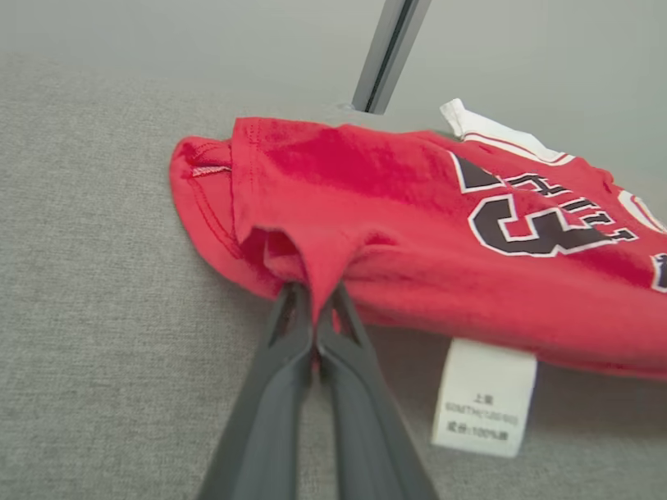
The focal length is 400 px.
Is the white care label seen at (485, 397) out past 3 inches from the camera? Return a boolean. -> True
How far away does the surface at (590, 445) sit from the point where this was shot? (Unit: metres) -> 0.190 metres.
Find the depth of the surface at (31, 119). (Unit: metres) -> 0.247 metres.
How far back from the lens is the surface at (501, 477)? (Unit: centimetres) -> 16.8 centimetres.
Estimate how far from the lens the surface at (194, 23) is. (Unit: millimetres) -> 598 millimetres.
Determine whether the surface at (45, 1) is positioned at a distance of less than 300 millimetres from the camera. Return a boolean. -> False
